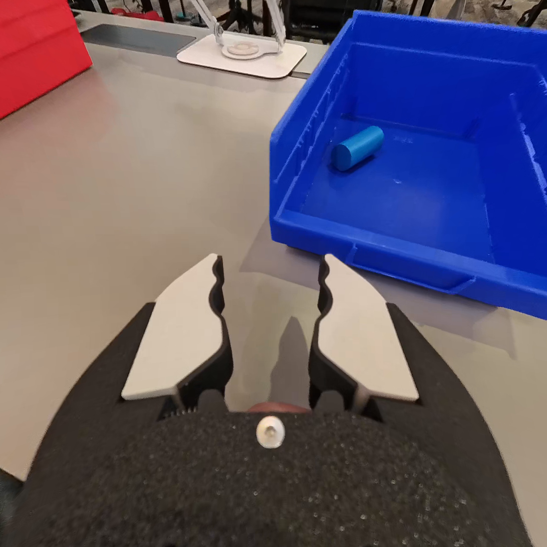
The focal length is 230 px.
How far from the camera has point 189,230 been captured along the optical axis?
0.750ft

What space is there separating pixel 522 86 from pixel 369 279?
0.295 metres

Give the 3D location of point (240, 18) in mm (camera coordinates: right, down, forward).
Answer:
(-321, -2490, 2239)

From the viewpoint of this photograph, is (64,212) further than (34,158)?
No

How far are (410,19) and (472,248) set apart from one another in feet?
0.856

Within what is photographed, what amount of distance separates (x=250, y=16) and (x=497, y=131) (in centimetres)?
228.9

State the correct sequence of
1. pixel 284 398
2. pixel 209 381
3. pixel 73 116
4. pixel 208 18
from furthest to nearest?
1. pixel 208 18
2. pixel 73 116
3. pixel 284 398
4. pixel 209 381

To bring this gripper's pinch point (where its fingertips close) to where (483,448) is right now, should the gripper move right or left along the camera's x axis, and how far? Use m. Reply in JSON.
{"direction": "right", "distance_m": 0.047}

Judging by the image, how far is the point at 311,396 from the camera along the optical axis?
15.5cm

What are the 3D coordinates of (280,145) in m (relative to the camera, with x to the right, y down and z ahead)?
(0.004, -0.078, 0.141)

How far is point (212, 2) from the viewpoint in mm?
2929

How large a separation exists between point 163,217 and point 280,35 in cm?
44.3

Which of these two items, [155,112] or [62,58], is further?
[62,58]

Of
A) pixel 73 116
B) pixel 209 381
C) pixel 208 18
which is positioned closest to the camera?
pixel 209 381

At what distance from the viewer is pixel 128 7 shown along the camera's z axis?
2432 millimetres

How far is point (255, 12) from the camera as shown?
2428 mm

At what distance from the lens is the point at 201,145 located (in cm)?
30.3

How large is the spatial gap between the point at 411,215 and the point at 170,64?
512 millimetres

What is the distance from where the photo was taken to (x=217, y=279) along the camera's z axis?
102 mm

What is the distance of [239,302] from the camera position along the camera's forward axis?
0.191m

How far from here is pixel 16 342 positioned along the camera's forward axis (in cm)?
17.1

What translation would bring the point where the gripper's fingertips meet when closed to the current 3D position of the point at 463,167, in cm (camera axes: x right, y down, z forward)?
(23.3, -12.0, 13.8)

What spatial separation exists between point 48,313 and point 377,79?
0.440 m

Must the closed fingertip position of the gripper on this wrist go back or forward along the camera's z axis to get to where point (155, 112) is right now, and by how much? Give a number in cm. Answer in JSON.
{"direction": "forward", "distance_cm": 20.1}

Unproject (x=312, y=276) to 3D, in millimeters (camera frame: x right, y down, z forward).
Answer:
(35, 3, 204)

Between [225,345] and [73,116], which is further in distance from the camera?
[73,116]

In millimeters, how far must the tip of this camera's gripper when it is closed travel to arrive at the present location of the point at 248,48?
535
